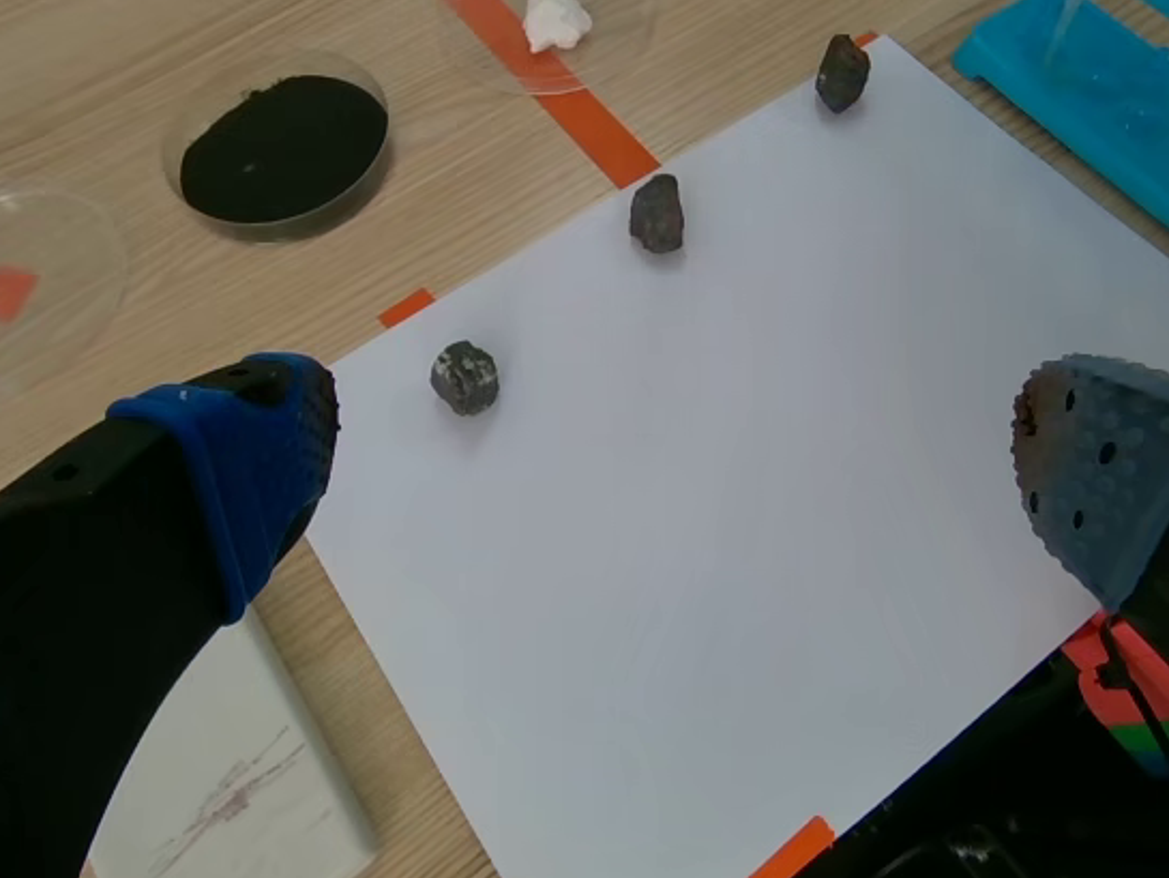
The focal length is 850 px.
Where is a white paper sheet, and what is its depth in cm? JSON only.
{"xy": [683, 602], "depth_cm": 25.1}
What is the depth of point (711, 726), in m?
0.23
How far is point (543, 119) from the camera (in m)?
0.34
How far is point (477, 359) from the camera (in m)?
0.27
